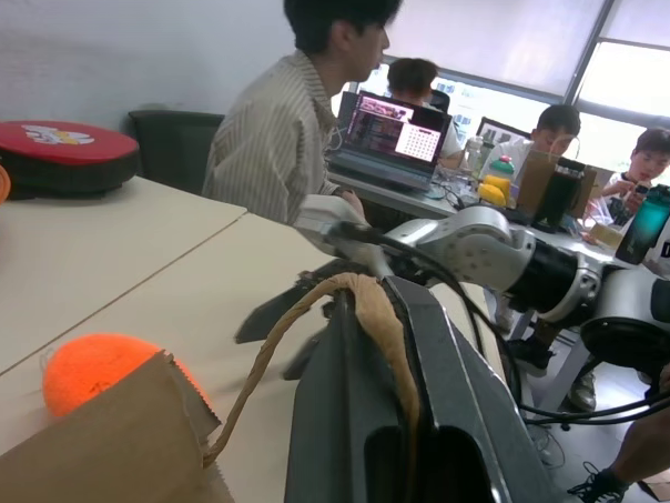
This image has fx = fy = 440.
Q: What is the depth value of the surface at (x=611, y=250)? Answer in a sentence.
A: The estimated depth of the surface at (x=611, y=250) from the camera is 117.9 centimetres.
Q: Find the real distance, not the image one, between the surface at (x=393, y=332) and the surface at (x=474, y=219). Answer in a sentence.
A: Between the surface at (x=393, y=332) and the surface at (x=474, y=219), the distance is 32.1 centimetres.
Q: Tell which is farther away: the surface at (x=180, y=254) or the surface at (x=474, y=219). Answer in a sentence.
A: In this photo, of the surface at (x=180, y=254) and the surface at (x=474, y=219), the more distant one is the surface at (x=180, y=254).
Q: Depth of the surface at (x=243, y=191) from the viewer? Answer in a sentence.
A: Along the camera's viewing axis, the surface at (x=243, y=191) is 91.0 centimetres out.
